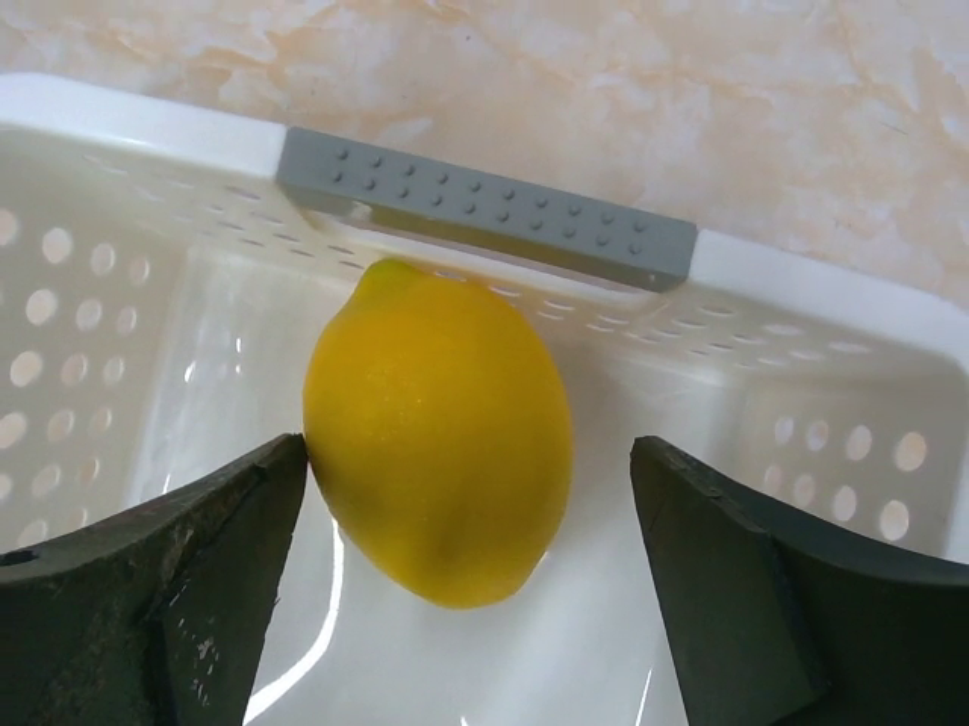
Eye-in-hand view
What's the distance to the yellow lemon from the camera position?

I'd say 12.2 cm.

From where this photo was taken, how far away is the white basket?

I'd say 15.1 cm.

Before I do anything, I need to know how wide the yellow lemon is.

I'd estimate 7.0 cm.

